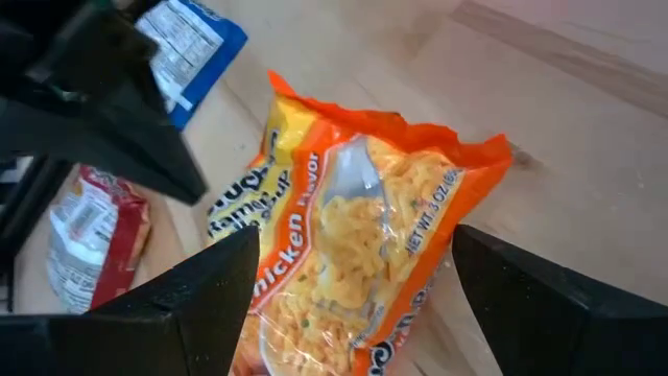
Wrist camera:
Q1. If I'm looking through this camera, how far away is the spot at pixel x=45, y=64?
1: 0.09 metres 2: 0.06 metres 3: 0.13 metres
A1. 3

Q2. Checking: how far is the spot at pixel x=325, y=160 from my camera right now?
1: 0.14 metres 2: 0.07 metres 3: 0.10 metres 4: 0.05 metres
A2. 1

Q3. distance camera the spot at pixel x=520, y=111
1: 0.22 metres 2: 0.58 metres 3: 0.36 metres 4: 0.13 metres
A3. 4

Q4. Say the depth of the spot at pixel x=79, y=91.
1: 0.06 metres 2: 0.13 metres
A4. 2

